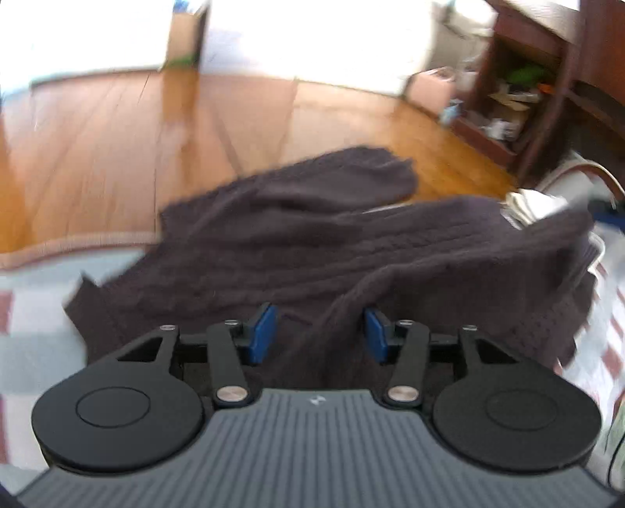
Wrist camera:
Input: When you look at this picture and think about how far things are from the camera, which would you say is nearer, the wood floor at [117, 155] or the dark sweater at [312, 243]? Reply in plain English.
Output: In this photo, of the wood floor at [117, 155] and the dark sweater at [312, 243], the one closer to the camera is the dark sweater.
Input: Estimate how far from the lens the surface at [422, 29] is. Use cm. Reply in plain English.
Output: Looking through the camera, the surface at [422, 29] is about 119.4 centimeters away.
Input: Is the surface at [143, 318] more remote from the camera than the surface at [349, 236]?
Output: no
